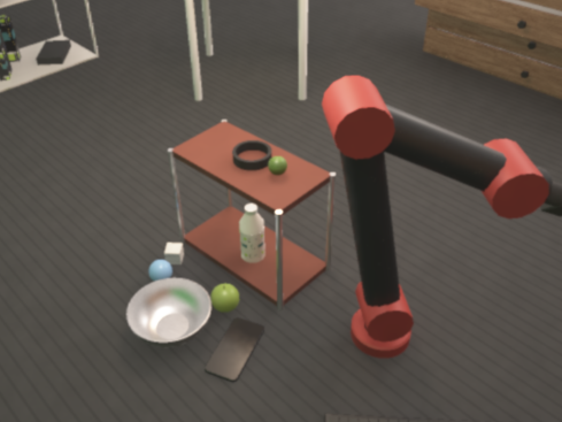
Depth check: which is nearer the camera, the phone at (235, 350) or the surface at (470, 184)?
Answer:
The surface at (470, 184) is closest.
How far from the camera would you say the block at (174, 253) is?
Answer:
About 1.56 m from the camera.
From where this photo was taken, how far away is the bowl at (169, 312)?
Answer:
Roughly 1.46 m.
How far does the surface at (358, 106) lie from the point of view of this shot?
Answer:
I'd say 0.97 m.
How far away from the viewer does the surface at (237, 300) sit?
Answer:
Close to 1.44 m.
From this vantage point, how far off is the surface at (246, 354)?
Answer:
Around 1.36 m.
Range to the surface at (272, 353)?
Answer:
Around 1.37 m.
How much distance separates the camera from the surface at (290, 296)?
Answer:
1.48 m, roughly.
